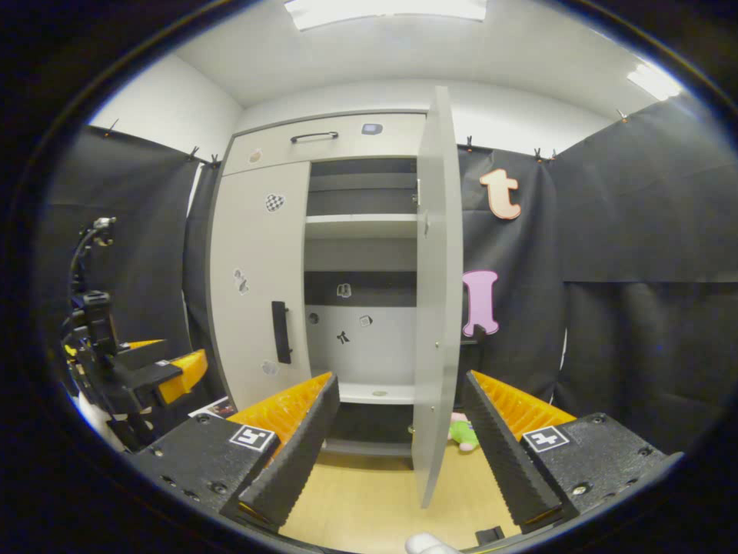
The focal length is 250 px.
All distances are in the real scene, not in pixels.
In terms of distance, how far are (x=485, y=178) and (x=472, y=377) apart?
1.127 metres

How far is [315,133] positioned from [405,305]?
56.0 cm

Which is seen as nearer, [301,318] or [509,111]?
[301,318]

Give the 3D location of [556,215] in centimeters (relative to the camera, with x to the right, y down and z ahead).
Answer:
(89.8, -35.3, 91.3)

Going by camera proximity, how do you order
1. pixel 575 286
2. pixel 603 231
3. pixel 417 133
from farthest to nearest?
pixel 575 286, pixel 603 231, pixel 417 133

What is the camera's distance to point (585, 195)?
728 millimetres

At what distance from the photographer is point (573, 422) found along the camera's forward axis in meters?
0.055

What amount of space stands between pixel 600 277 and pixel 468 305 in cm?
61.0

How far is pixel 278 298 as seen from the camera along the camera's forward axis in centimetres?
48.9

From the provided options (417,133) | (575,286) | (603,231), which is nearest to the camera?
(417,133)

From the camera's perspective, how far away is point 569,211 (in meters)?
0.838

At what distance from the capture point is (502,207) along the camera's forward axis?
949mm

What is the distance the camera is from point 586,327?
748 millimetres

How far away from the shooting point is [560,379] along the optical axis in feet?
2.762

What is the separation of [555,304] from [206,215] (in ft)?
5.890

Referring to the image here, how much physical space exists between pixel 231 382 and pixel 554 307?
1283 millimetres

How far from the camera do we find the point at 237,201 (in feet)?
1.632

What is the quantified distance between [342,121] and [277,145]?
0.554 ft

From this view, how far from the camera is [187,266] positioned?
3.466 feet

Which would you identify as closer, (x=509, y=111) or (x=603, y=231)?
(x=603, y=231)

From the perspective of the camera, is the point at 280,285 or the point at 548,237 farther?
the point at 548,237

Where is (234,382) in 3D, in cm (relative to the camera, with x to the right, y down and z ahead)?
(-35.5, 29.5, 50.9)

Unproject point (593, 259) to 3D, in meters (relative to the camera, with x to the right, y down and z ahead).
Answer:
(0.933, -0.093, 0.710)
